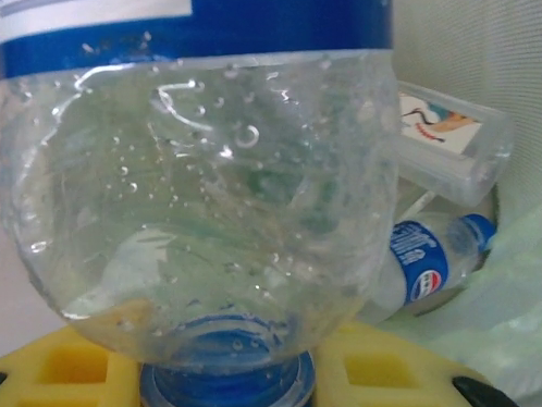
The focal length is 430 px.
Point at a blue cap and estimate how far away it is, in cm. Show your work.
Position in the image: (482, 229)
Edge pixels: (473, 214), (490, 244)
Apparent size = √((490 − 473)² + (244 − 214)²) = 34 px
Physical size ≈ 2.7 cm
Distance from the camera = focal length × physical size ÷ apparent size = 430 × 2.7 ÷ 34 = 34.1 cm
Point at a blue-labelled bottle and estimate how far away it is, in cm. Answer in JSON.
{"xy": [197, 164], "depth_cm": 5.8}
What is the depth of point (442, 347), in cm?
35.4
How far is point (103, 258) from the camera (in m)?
0.06
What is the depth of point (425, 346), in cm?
35.9
